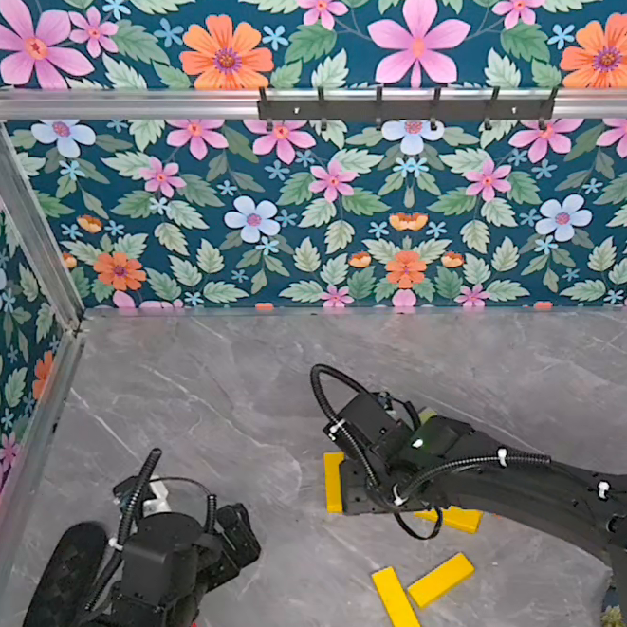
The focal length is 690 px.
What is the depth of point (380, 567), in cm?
92.6
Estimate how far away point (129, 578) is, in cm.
59.8
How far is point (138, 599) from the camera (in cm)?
60.1
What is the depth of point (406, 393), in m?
1.12
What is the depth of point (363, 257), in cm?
117.6
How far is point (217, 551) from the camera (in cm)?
72.3
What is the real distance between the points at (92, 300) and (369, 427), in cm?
75.8
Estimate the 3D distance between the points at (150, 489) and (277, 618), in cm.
27.4
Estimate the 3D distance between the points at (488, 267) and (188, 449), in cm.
58.3
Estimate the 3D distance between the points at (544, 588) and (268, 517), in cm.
38.7
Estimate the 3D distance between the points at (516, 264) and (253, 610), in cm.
70.2
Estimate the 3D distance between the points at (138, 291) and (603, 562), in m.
0.97
